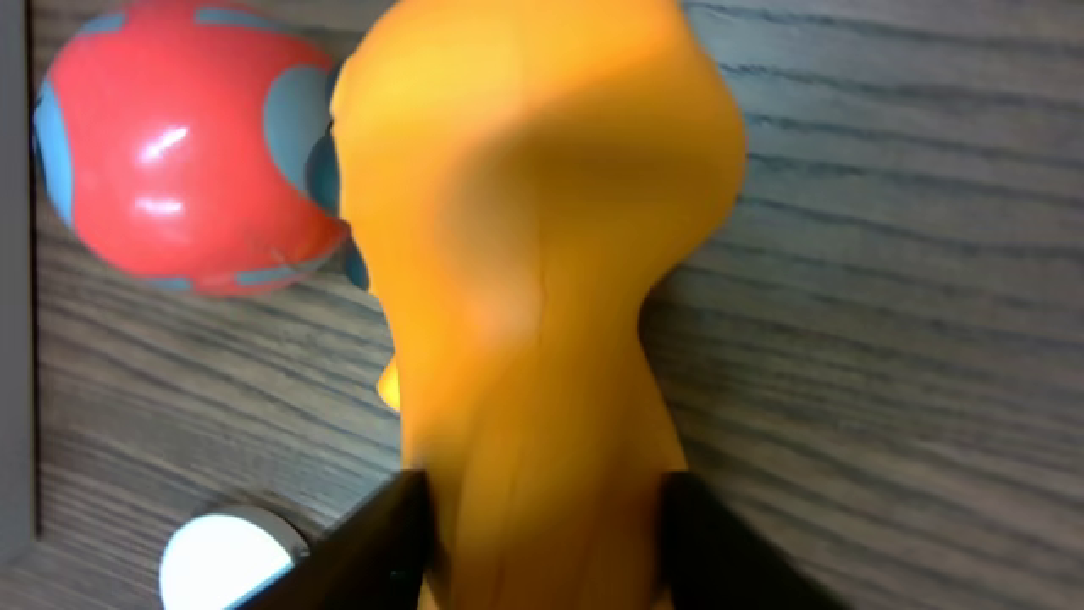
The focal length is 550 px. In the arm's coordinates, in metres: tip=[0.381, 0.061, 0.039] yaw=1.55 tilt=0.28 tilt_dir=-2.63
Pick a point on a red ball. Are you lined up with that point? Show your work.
Red ball: at (182, 119)
Going straight down, the gripper lands at: (535, 504)
Offset right in the picture ≈ -0.059 m
Offset up in the picture ≈ 0.065 m
Picture right, in the arm's axes = (cos(yaw), sin(yaw)) = (cos(1.55), sin(1.55)) = (0.021, 1.000)
Picture up, in the arm's axes = (-sin(yaw), cos(yaw)) = (-1.000, 0.021)
Move = offset right * picture right + offset up * picture up = -0.059 * (0.021, 1.000) + 0.065 * (-1.000, 0.021) = (-0.066, -0.058) m
New position = tip + move = (0.381, 0.061) + (-0.066, -0.058) = (0.315, 0.003) m
Distance to move = sqrt((-0.066)^2 + (-0.058)^2) = 0.088 m
Lined up (within 0.02 m)? 0.088 >= 0.02, so no
